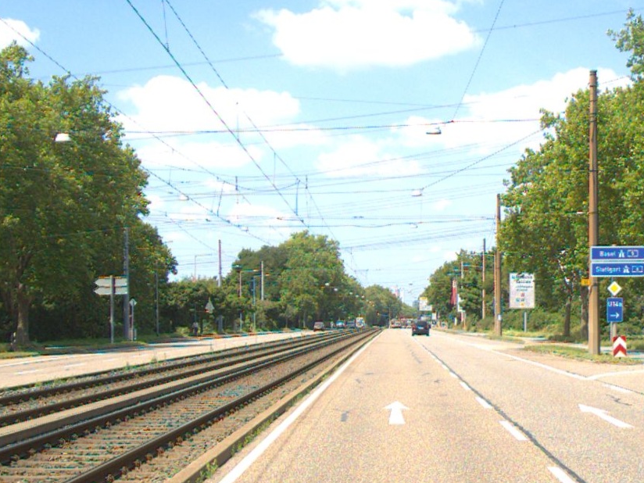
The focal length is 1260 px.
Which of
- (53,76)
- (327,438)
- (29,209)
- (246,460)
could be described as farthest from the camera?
(53,76)

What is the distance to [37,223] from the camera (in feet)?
248

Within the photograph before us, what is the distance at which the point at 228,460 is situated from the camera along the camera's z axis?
13374 millimetres

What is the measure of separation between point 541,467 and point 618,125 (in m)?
42.8

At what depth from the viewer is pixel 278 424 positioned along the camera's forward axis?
18002 mm

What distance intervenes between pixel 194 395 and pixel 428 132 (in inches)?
864

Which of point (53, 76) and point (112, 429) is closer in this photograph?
point (112, 429)

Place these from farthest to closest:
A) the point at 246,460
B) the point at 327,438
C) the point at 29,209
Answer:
the point at 29,209
the point at 327,438
the point at 246,460

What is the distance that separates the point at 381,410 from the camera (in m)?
20.9

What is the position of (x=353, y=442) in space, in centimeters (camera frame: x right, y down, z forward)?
(39, 238, 1560)

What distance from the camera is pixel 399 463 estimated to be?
1332 centimetres

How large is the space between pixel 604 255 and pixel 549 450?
117 ft

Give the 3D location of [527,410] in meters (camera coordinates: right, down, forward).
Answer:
(3.51, 2.75, 21.26)

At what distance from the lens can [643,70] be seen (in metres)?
56.1

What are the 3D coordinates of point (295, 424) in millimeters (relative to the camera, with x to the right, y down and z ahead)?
(-373, 2510, 18078)

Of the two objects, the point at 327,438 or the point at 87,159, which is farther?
the point at 87,159

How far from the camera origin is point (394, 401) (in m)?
23.7

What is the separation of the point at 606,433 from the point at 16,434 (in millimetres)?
7905

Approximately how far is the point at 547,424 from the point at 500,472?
639 centimetres

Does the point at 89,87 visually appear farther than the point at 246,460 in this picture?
Yes

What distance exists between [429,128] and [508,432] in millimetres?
30402

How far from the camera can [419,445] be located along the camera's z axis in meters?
15.2

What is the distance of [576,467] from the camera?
1298 cm
